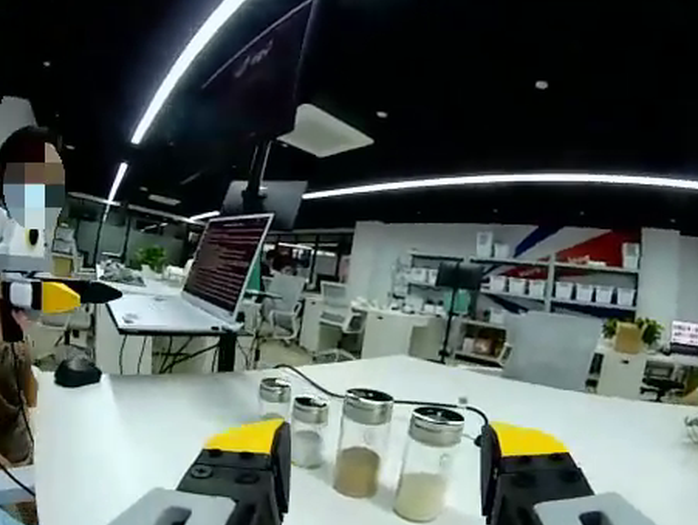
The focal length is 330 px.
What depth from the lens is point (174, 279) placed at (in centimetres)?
247.7

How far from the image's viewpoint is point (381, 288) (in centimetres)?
565.5

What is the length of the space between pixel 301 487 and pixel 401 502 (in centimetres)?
12.0

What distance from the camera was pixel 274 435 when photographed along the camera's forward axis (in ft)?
0.297

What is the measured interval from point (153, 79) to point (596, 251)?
245.13 inches

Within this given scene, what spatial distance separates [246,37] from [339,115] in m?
1.225

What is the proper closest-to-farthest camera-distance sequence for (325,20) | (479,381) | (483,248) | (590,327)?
1. (479,381)
2. (590,327)
3. (325,20)
4. (483,248)

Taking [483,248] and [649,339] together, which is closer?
[649,339]

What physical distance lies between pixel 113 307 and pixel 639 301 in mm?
5362

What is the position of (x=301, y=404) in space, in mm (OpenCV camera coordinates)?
(-63, 174, 374)

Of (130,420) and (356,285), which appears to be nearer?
(130,420)

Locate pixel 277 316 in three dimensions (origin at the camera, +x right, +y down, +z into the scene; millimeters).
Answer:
(-637, 473, 2831)

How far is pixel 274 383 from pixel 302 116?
120.92 inches

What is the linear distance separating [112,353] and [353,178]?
3.974 metres

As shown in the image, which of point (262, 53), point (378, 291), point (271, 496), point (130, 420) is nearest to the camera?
point (271, 496)

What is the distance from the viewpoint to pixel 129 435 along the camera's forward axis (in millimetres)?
318

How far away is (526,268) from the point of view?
184.41 inches

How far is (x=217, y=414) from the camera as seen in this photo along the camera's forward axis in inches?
18.58

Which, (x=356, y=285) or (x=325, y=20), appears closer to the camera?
(x=325, y=20)

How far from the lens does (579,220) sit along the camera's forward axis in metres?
4.250

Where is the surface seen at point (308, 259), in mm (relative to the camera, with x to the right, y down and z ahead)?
(-722, -58, 5836)

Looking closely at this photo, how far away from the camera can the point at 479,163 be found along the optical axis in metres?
3.733

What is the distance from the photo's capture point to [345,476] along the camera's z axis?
1.031ft
